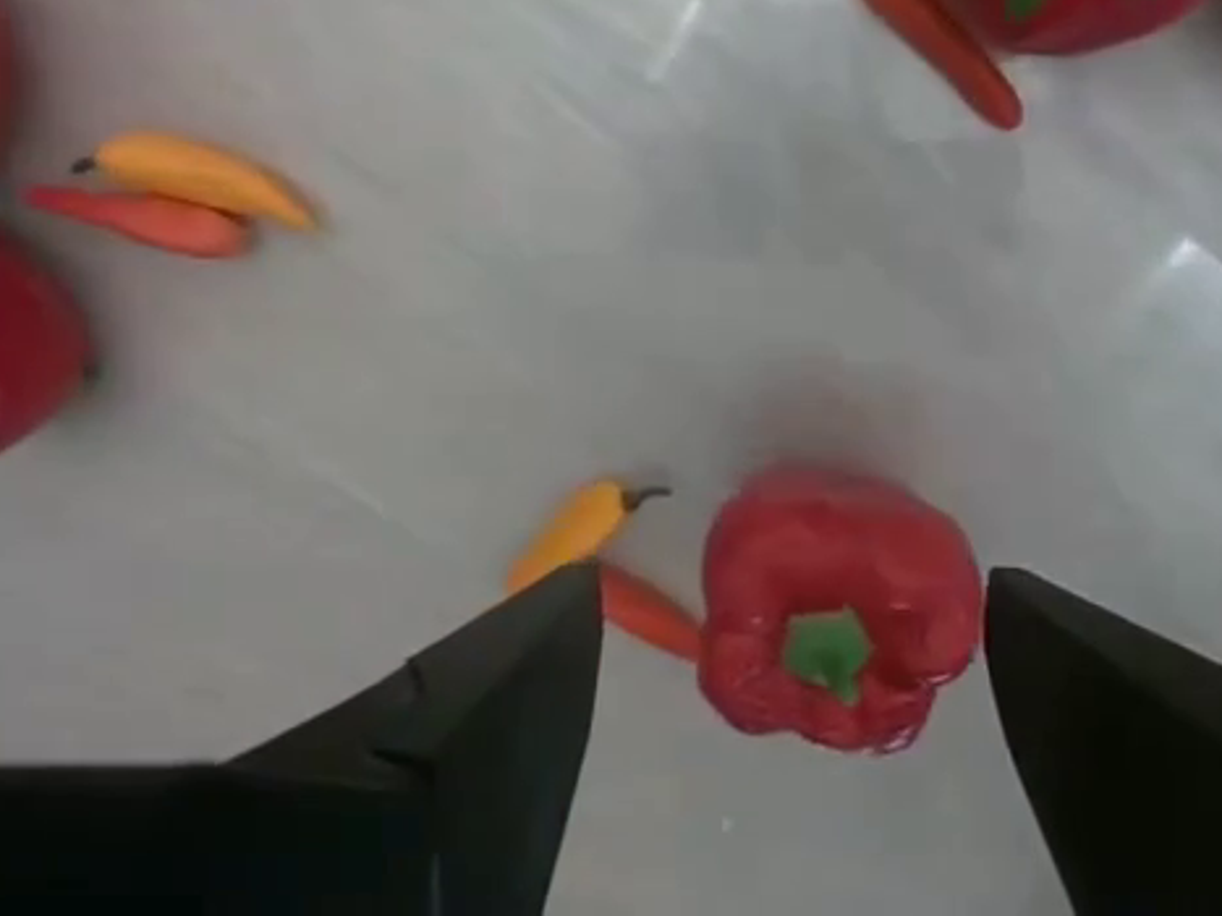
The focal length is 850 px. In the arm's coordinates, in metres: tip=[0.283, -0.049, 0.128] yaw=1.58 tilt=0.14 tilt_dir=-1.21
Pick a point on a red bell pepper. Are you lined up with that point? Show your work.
Red bell pepper: at (841, 611)
Spot straight below the gripper: (823, 322)
Offset right in the picture ≈ 0.008 m
Offset up in the picture ≈ -0.047 m
Picture right, in the arm's axes = (cos(yaw), sin(yaw)) = (cos(1.58), sin(1.58)) = (-0.009, 1.000)
Picture up, in the arm's axes = (-sin(yaw), cos(yaw)) = (-1.000, -0.009)
Move = offset right · picture right + offset up · picture up = 0.008 · (-0.009, 1.000) + (-0.047) · (-1.000, -0.009) = (0.047, 0.008) m
Goal = tip + move = (0.283, -0.049) + (0.047, 0.008) = (0.330, -0.041) m
Length of the move = √(0.047² + 0.008²) = 0.048 m
Lined up (within 0.02 m)? 0.048 ≥ 0.02, so no
